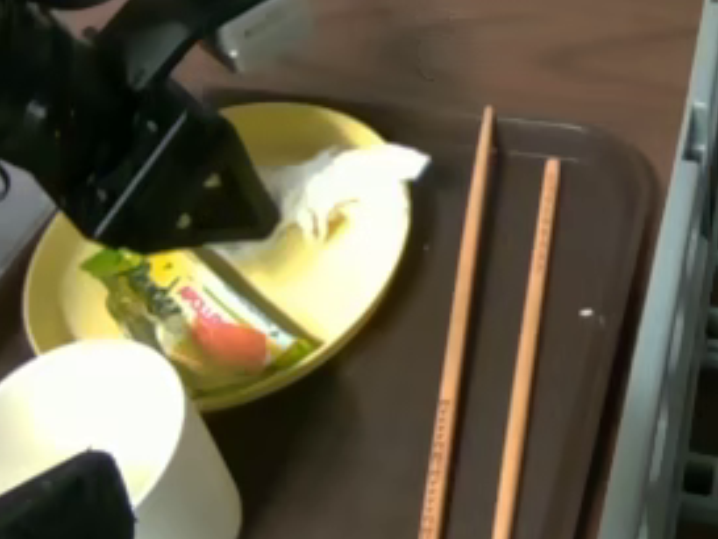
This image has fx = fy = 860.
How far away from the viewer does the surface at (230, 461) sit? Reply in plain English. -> The estimated depth of the surface at (230, 461) from the camera is 37.5 centimeters.
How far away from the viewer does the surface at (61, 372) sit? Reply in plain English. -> The estimated depth of the surface at (61, 372) from the camera is 32.0 centimeters.
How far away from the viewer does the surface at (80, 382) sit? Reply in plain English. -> The estimated depth of the surface at (80, 382) from the camera is 32.1 centimeters.
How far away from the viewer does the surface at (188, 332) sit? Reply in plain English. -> The estimated depth of the surface at (188, 332) from the camera is 41.2 centimeters.
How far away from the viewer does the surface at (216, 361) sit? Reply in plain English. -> The estimated depth of the surface at (216, 361) from the camera is 39.9 centimeters.
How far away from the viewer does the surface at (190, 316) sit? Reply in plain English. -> The estimated depth of the surface at (190, 316) from the camera is 41.5 centimeters.
